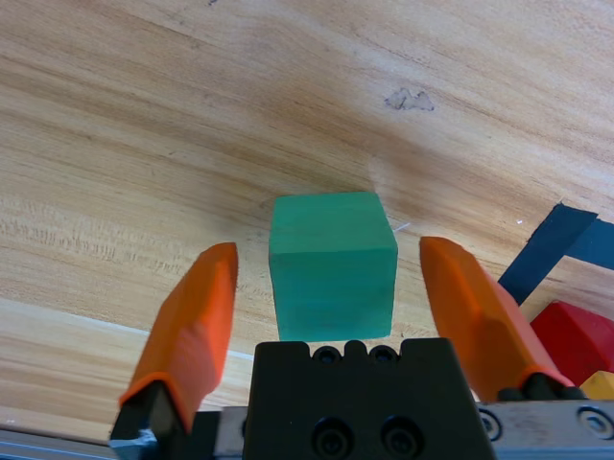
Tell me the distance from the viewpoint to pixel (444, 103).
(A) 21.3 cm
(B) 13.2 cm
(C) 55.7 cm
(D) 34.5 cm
B
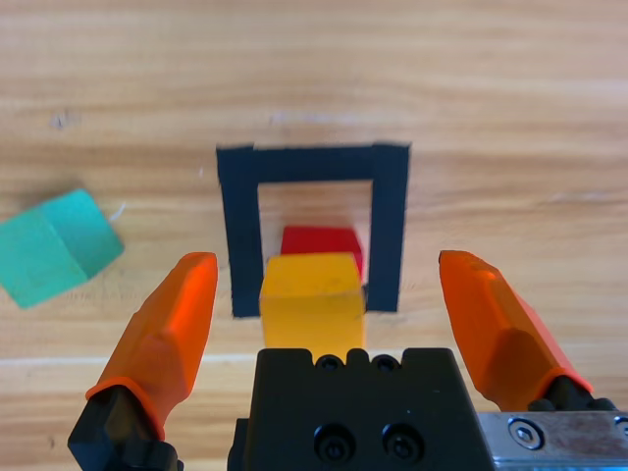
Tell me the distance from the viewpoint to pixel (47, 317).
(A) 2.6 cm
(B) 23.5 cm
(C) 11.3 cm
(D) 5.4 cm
B
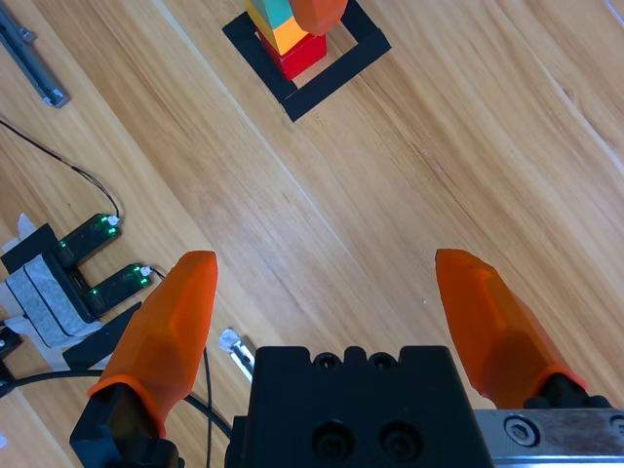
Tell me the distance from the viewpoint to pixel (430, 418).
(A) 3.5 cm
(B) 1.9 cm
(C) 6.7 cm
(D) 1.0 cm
C
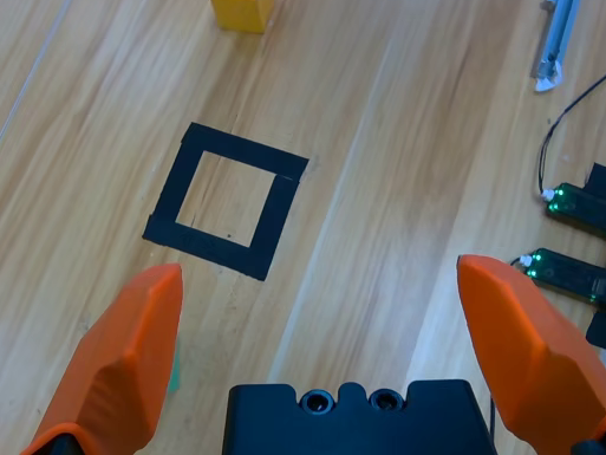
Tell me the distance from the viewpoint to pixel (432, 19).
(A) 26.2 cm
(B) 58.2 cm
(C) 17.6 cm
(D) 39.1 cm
D
